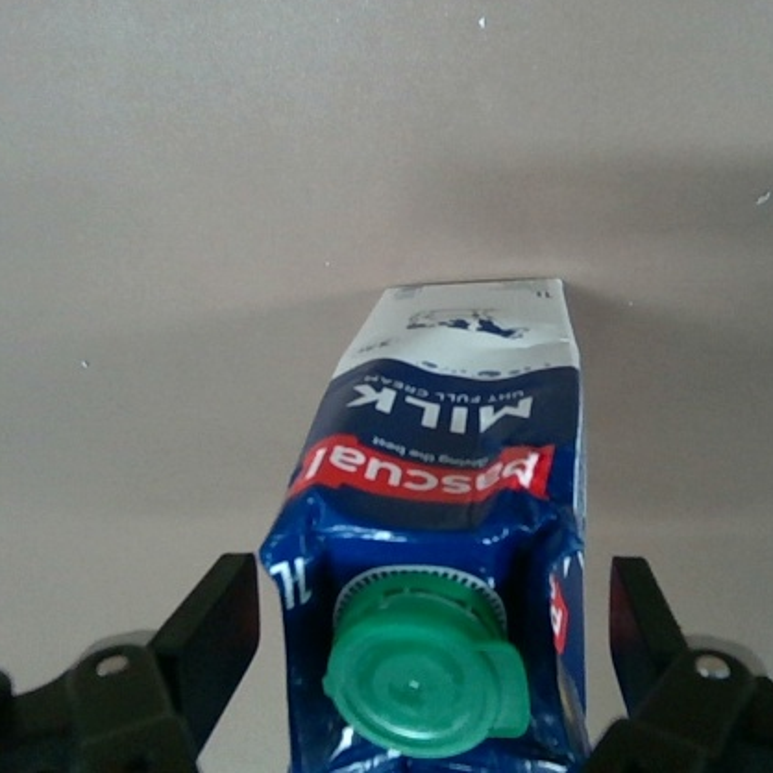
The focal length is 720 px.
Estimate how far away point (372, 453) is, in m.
0.153
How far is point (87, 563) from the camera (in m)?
0.354
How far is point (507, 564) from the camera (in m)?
0.130
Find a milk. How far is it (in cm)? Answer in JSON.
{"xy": [435, 441], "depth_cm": 16.3}
